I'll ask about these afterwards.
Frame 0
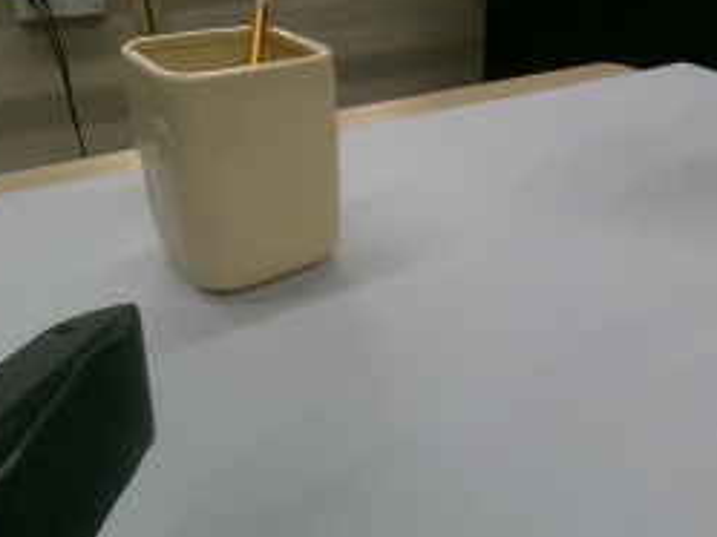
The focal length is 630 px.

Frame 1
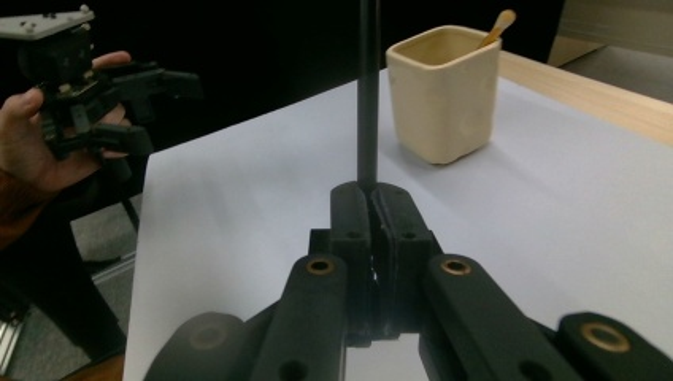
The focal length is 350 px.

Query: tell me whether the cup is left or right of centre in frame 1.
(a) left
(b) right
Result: b
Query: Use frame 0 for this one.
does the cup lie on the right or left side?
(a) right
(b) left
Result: b
